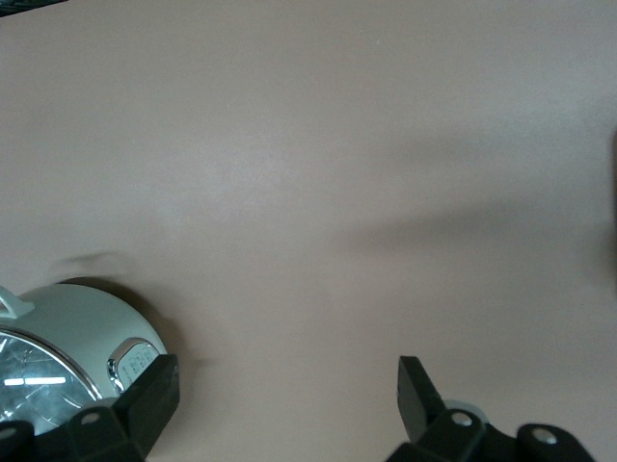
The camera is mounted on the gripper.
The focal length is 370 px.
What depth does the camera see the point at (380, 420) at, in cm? About 47.4 cm
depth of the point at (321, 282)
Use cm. About 45.0 cm
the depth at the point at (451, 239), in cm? About 42.6 cm
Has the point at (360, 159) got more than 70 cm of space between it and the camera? No
